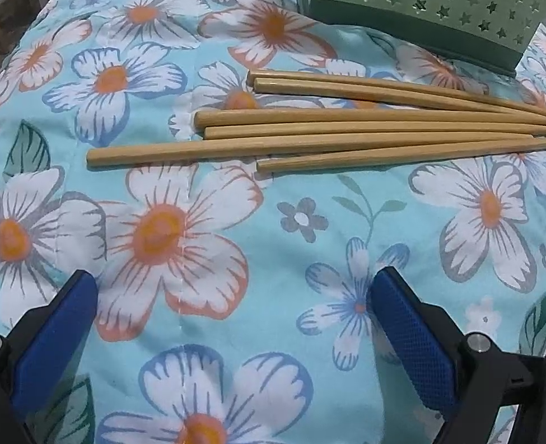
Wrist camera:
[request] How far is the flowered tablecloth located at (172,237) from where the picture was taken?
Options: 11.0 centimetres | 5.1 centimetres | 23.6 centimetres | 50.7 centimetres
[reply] 11.0 centimetres
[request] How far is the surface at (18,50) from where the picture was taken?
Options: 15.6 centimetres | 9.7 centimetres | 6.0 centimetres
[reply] 15.6 centimetres
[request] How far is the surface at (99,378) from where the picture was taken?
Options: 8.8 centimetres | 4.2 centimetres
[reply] 8.8 centimetres
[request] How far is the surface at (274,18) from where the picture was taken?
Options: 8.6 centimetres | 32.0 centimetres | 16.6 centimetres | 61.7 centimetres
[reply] 16.6 centimetres
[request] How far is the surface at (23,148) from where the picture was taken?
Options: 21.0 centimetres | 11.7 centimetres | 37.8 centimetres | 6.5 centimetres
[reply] 11.7 centimetres
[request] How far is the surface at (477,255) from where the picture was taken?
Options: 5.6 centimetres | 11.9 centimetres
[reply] 11.9 centimetres
